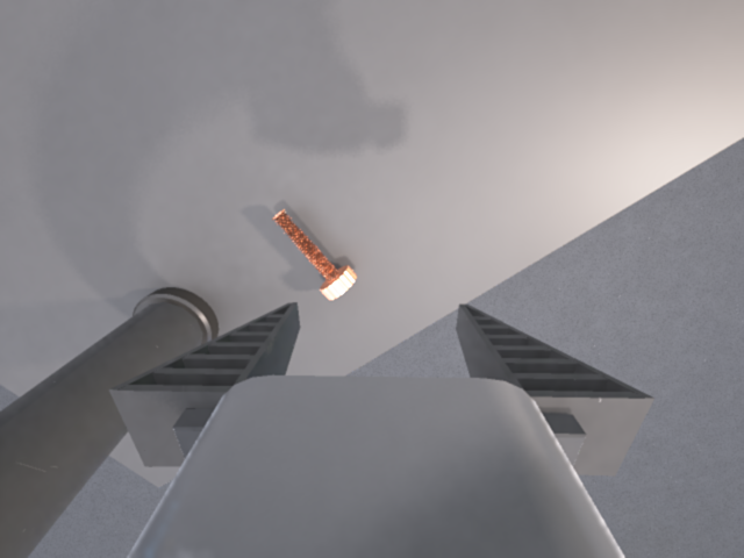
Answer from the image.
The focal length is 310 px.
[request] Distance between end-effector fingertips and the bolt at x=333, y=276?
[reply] 19.8 cm.
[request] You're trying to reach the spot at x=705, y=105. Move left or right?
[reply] Right.
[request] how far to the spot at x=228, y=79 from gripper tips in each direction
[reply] 13.1 cm to the left, 10.7 cm up and 21.0 cm forward.
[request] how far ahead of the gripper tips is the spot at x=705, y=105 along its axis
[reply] 20.1 cm.
